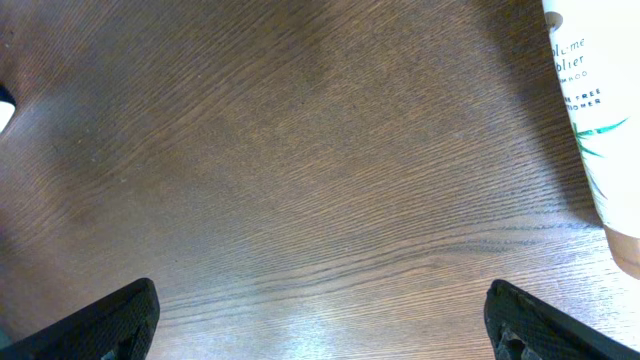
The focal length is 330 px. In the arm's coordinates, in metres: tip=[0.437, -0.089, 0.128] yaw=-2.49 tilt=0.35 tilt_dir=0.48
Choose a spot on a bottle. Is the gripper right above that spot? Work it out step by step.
Bottle: at (594, 26)
Where the gripper would land: (387, 162)
Error right in the picture ≈ 0.077 m
Error up in the picture ≈ 0.077 m
Picture right, in the arm's axes = (cos(yaw), sin(yaw)) = (cos(-2.49), sin(-2.49)) = (-0.795, -0.606)
Picture up, in the arm's axes = (-sin(yaw), cos(yaw)) = (0.606, -0.795)
Move = error right × picture right + error up × picture up = 0.077 × (-0.795, -0.606) + 0.077 × (0.606, -0.795) = (-0.015, -0.108) m
New position = tip + move = (0.437, -0.089) + (-0.015, -0.108) = (0.422, -0.197) m
Length of the move = √((-0.015)² + (-0.108)²) = 0.109 m
Lined up (within 0.02 m)? 0.109 ≥ 0.02, so no
